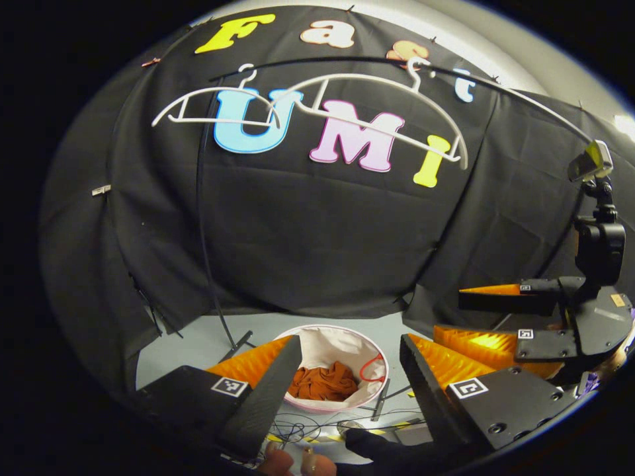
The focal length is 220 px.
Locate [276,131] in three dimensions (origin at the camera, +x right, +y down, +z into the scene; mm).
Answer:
(-163, -428, 662)

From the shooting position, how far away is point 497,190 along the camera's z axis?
0.725m

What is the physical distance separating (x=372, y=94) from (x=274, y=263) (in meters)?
0.963

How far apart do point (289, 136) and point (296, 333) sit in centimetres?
79.4

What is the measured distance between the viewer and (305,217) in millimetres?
901

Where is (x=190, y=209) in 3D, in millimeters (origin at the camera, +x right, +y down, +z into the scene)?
(-558, -138, 797)

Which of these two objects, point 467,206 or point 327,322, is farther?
point 327,322

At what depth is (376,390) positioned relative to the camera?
442 millimetres

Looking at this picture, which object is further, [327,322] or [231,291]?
[327,322]

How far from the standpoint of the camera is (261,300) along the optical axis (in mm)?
1188

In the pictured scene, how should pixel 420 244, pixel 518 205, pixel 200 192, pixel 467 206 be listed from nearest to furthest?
pixel 200 192 → pixel 518 205 → pixel 467 206 → pixel 420 244

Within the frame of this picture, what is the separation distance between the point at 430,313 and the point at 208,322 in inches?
58.42

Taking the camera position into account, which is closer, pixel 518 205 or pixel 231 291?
pixel 518 205

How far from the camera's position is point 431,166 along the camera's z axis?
31.84 inches

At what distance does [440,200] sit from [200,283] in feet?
4.574

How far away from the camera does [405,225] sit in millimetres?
985

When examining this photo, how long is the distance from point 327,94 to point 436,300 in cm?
138.5

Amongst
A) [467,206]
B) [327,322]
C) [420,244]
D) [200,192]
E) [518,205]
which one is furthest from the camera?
[327,322]

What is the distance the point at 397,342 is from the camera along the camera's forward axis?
1126mm

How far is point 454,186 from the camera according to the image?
2.869 feet

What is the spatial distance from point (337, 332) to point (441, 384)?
2.276 ft

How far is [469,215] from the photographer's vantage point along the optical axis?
897 mm

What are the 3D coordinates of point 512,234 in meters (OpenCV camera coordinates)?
(0.874, -0.025, 0.656)
